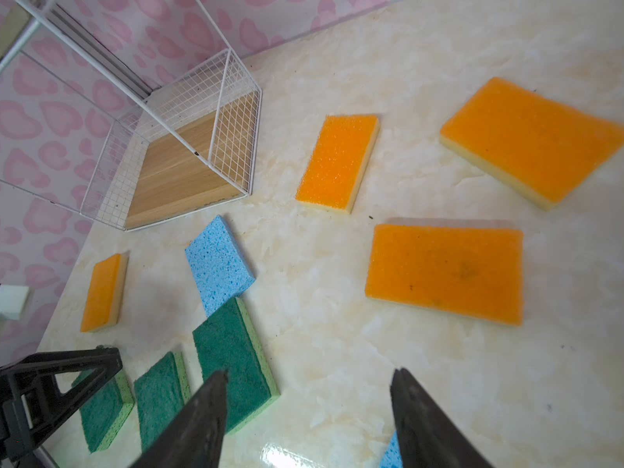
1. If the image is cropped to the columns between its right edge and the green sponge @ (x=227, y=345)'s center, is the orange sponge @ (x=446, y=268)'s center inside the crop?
yes
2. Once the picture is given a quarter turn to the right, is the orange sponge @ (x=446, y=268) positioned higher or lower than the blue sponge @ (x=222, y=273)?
lower
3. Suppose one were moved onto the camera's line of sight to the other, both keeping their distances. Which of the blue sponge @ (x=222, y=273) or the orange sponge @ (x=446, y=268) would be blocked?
the blue sponge
